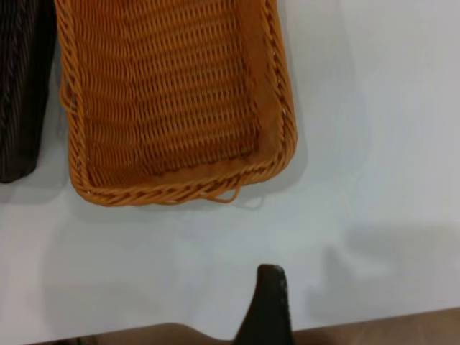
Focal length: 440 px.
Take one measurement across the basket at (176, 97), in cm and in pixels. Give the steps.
Real span: about 20.3 cm
Edge pixels: (63, 104), (291, 95)
Span in pixels = sqrt((291 - 63)^2 + (104 - 95)^2) = 228 px
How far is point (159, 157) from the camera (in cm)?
44.8
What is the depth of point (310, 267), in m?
0.41
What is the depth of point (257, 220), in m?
0.43
